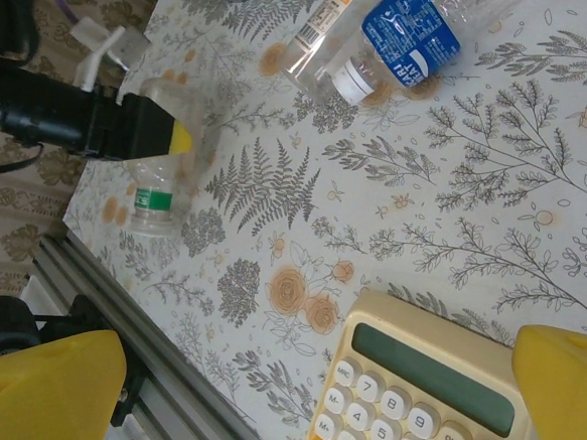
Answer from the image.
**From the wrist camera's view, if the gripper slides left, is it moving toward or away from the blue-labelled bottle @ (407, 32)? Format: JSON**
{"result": "away from"}

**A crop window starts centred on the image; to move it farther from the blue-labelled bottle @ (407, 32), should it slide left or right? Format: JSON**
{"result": "left"}

